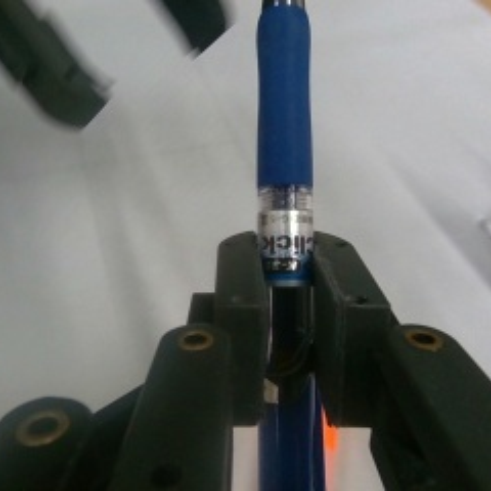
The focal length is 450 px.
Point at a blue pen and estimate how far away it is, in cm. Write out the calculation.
Pixel: (285, 134)
Endpoints: (262, 245), (314, 245)
Size in pixels = 314 - 262 = 52 px
Real size ≈ 1.0 cm
Depth = focal length · real size / size in pixels = 450 · 1.0 / 52 = 8.7 cm
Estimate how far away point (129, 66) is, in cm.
31.2
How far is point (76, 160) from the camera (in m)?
0.254
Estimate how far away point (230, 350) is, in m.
0.067
